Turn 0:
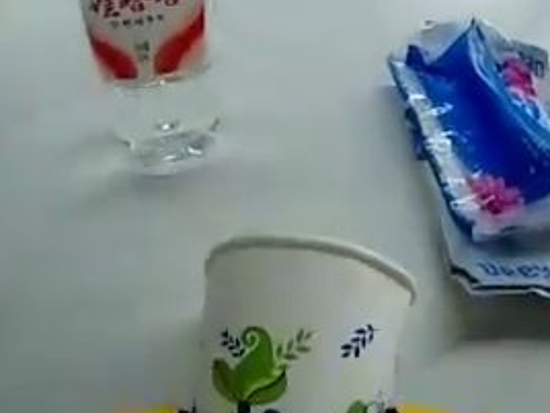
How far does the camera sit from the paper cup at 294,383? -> 97 millimetres.
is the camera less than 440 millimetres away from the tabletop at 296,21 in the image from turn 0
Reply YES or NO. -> YES.
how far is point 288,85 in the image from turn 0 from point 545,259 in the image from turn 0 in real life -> 177 millimetres.
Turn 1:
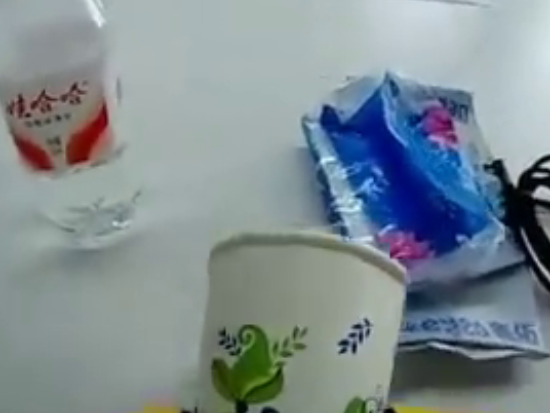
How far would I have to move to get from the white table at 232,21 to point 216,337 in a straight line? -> 377 millimetres.
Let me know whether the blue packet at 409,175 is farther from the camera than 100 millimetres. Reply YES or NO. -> YES.
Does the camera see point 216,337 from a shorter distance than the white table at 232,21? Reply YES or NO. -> YES.
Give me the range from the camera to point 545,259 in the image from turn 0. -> 177 millimetres.
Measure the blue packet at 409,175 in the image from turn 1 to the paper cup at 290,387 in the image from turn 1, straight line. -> 165 millimetres.
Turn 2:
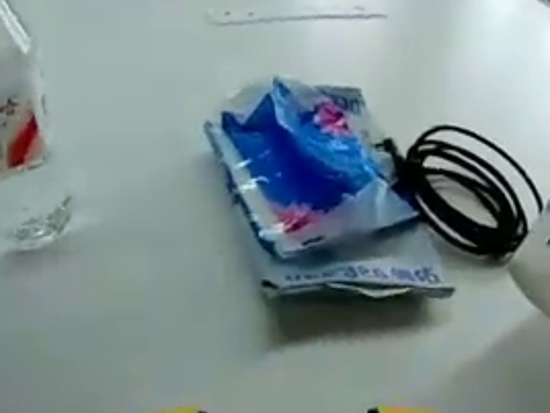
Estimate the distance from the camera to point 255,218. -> 251 millimetres.
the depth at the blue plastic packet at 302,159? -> 273 millimetres.
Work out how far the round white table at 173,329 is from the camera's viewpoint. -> 211 millimetres.
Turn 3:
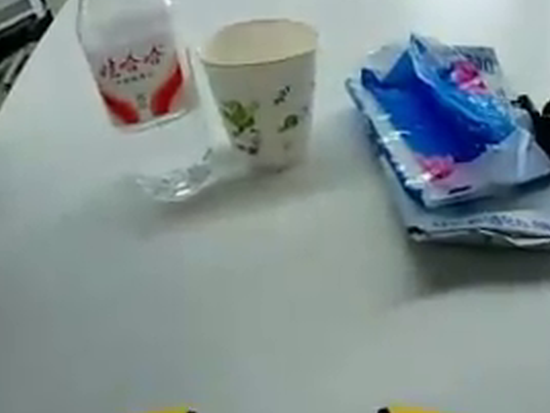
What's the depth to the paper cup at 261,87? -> 231 millimetres.
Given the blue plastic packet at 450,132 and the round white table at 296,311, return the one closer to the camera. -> The round white table.
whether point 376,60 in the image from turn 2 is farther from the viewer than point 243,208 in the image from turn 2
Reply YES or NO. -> YES.
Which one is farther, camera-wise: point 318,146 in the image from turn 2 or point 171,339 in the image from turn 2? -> Point 318,146 in the image from turn 2.
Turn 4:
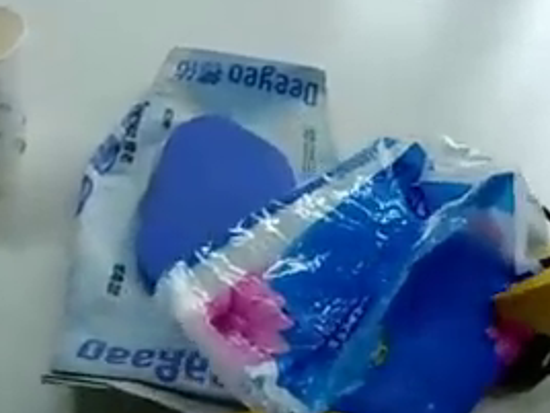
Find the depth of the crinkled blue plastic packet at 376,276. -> 140 millimetres.
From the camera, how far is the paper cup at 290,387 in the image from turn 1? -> 95 millimetres.
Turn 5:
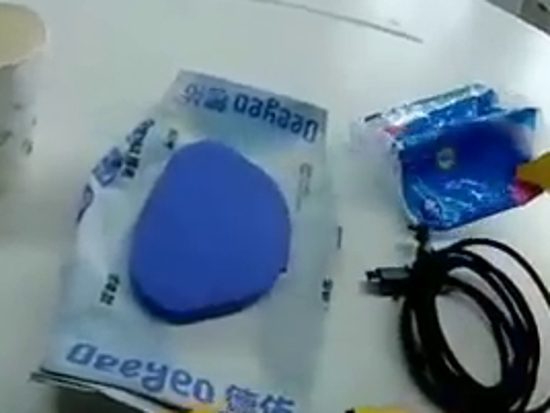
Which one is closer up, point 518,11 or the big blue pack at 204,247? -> The big blue pack at 204,247.
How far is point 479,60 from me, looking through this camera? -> 610 millimetres.
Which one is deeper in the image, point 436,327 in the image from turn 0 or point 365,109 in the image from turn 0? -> Point 365,109 in the image from turn 0.
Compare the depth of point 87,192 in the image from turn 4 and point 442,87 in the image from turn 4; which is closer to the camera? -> Point 87,192 in the image from turn 4.
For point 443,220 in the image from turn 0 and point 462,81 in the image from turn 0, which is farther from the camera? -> Point 462,81 in the image from turn 0.
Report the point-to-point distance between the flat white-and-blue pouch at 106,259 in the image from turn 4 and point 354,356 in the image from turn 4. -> 110 millimetres.
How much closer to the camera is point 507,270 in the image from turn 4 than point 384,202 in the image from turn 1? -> 82 millimetres.
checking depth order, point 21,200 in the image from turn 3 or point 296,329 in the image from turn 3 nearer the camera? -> Point 296,329 in the image from turn 3.
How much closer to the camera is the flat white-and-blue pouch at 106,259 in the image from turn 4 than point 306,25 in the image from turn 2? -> 391 millimetres.
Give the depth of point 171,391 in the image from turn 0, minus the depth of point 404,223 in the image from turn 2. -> -112 millimetres.
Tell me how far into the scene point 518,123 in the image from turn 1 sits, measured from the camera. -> 340 millimetres.
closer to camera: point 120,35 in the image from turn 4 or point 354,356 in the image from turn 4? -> Point 354,356 in the image from turn 4.
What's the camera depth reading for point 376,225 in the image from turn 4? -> 152 millimetres.
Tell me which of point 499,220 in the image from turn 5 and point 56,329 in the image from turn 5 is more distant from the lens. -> Point 499,220 in the image from turn 5.
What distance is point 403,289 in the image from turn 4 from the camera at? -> 135 millimetres.
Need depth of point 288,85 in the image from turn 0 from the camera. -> 260 millimetres.
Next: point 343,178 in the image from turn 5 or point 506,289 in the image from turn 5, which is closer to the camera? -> Point 506,289 in the image from turn 5.
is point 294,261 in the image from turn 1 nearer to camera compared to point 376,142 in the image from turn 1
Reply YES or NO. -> YES.
